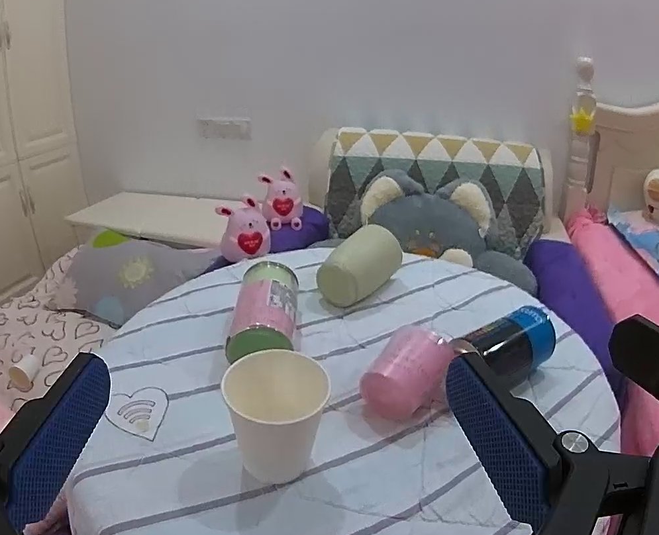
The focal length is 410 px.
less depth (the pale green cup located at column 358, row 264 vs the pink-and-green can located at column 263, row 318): The pink-and-green can.
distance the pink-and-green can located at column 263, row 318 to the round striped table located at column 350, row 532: 20.6 cm.
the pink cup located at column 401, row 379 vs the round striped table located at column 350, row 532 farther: The pink cup.
